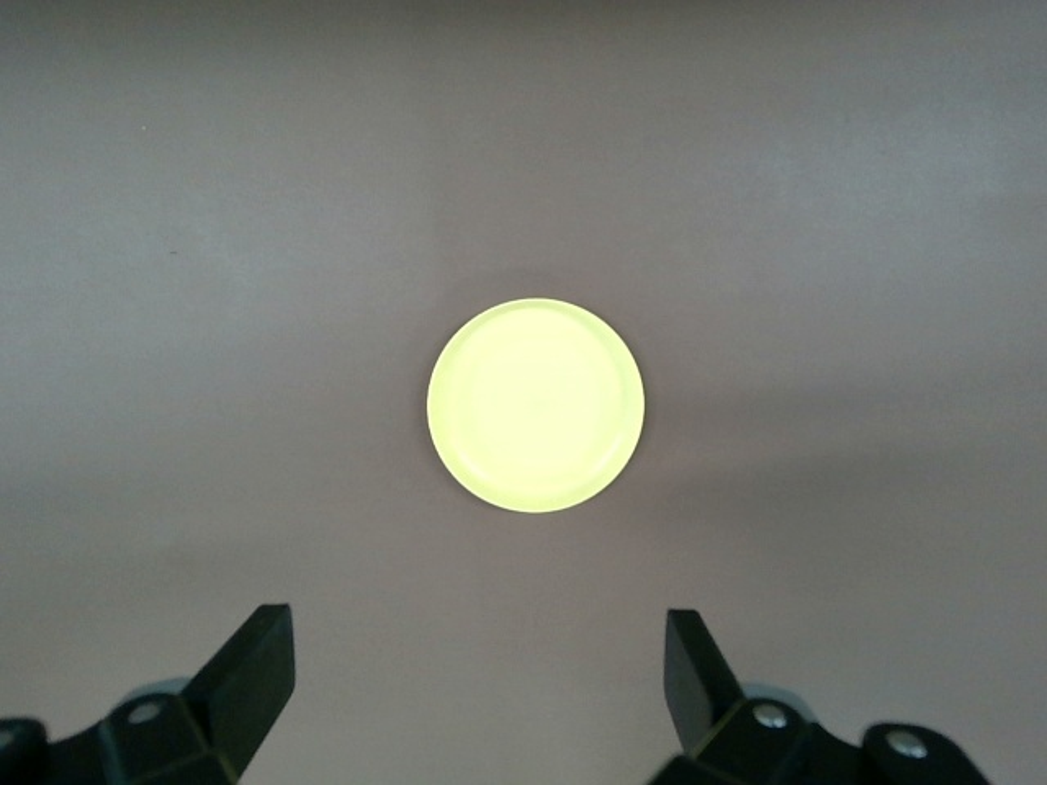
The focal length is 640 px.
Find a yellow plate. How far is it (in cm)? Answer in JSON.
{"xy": [535, 385], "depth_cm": 54.6}
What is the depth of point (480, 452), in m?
0.553
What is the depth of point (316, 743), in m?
0.591
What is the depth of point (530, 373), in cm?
54.4
